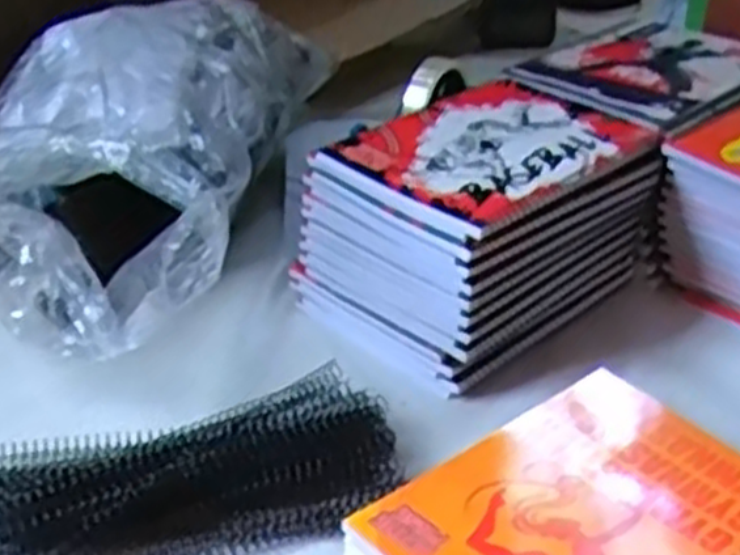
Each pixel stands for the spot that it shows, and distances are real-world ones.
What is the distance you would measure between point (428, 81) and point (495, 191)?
22.5 centimetres

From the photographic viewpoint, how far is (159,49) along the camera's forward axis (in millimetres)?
678

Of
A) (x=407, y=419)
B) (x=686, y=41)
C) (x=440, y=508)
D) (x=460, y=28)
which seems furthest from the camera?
(x=460, y=28)

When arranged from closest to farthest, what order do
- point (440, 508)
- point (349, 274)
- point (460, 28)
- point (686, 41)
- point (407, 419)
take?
1. point (440, 508)
2. point (407, 419)
3. point (349, 274)
4. point (686, 41)
5. point (460, 28)

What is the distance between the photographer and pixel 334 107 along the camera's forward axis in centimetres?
106.6

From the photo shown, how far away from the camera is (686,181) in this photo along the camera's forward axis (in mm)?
684

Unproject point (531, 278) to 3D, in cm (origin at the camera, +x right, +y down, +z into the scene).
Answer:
(10.5, 0.0, 65.1)

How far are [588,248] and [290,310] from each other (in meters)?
0.215

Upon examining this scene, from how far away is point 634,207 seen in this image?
2.326 feet

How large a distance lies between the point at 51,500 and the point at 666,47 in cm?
61.2

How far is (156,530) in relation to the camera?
20.94 inches

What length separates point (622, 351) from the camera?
678 millimetres

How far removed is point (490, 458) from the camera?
0.541 meters

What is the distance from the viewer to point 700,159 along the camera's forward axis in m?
0.667

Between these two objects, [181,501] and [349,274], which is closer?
[181,501]

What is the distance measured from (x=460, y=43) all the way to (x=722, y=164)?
55.9cm

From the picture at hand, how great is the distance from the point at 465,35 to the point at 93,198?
528 millimetres

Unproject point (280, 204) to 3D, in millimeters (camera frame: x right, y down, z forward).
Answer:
(-74, -60, 834)

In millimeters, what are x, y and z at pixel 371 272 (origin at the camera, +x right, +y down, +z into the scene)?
(1, -3, 668)

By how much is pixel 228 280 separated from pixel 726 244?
359 mm

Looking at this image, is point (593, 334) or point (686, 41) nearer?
point (593, 334)

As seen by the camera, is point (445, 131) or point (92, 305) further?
point (445, 131)

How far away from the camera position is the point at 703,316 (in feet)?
2.331
